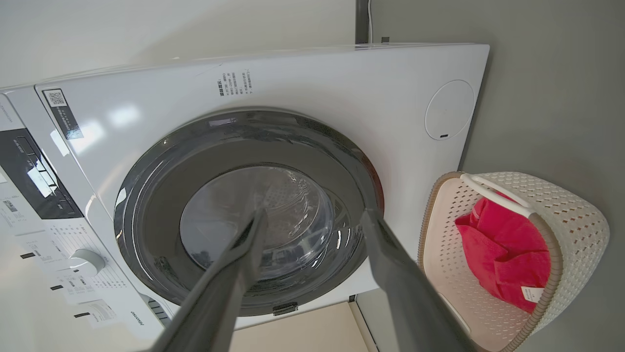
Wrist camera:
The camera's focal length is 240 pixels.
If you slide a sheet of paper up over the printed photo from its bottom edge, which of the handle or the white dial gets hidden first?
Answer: the white dial
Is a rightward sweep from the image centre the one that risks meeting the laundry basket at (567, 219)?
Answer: yes
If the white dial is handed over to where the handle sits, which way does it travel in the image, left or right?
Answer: right
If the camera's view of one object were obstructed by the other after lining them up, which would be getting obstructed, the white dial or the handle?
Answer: the white dial
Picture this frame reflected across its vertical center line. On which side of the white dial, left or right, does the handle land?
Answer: left
